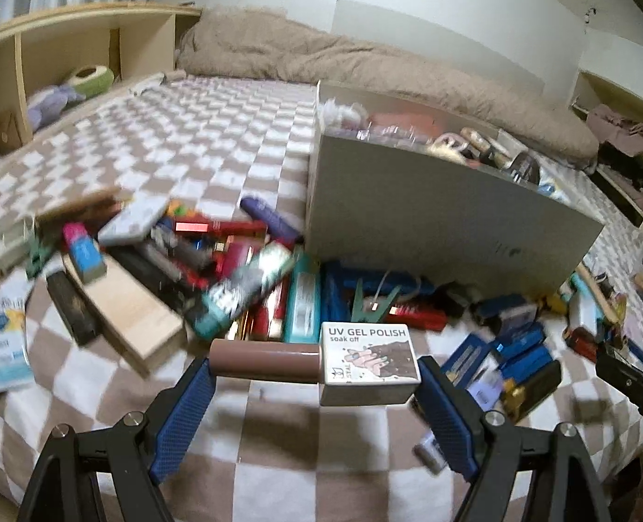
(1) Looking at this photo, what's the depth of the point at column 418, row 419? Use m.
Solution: About 0.141m
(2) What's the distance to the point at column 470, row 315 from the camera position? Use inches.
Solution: About 8.4in
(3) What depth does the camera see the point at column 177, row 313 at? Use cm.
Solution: About 15.3cm
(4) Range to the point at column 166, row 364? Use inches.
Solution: About 5.3in
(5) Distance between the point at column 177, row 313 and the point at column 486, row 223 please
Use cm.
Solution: About 22.5cm
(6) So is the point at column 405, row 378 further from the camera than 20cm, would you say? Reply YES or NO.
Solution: NO
